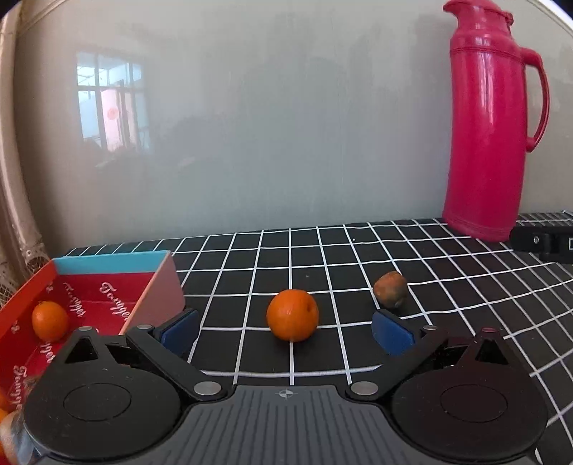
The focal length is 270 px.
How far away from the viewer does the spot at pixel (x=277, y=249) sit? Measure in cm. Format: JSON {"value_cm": 33}
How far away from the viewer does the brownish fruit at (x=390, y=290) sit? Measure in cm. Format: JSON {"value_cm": 21}
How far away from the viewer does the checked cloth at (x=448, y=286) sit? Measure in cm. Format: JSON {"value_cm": 24}
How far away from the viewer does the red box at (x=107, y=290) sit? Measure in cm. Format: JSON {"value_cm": 23}
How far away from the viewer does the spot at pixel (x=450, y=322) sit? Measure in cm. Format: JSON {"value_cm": 19}
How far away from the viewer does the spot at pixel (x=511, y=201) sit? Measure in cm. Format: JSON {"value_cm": 28}
